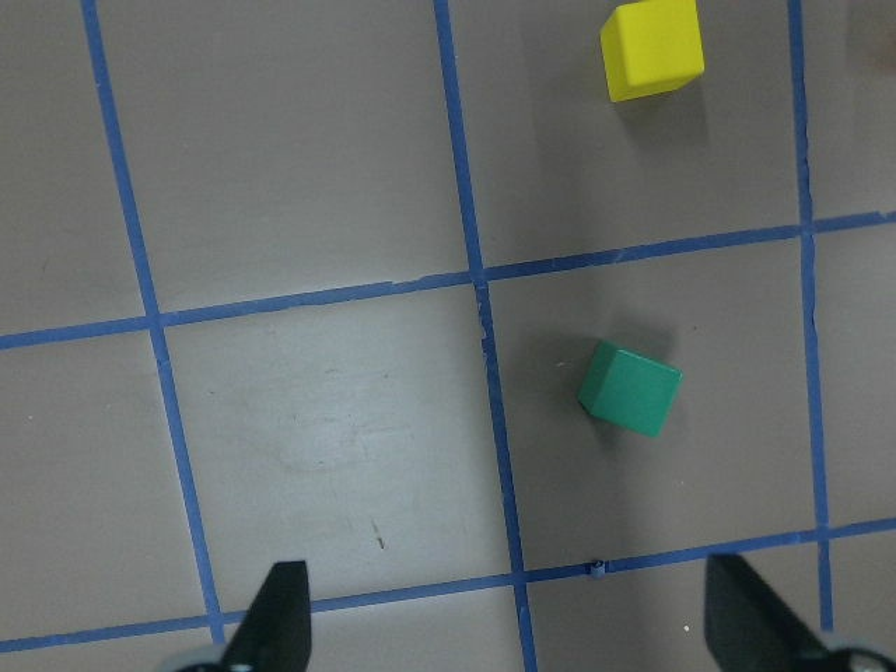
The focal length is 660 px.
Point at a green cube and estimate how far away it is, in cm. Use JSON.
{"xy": [630, 388], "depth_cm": 44.3}
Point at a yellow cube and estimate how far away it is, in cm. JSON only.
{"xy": [651, 45], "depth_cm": 41.0}
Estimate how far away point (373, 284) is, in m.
0.476
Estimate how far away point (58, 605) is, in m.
0.520
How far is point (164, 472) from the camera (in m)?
0.501
